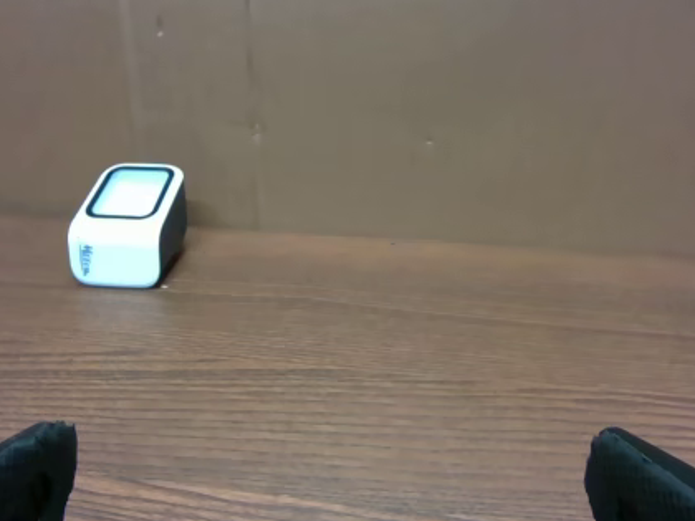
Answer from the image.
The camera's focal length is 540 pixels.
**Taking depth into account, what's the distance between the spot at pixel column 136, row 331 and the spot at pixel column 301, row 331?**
about 13.9 centimeters

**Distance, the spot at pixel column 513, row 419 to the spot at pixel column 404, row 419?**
about 7.4 centimeters

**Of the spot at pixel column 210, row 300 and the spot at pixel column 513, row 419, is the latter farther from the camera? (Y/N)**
N

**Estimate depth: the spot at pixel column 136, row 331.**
about 44.6 centimeters

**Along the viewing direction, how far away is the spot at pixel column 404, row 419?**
about 36.2 centimeters

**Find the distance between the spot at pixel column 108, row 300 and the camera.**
about 48.9 centimeters

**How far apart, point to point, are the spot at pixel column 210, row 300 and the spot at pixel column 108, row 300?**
about 9.5 centimeters

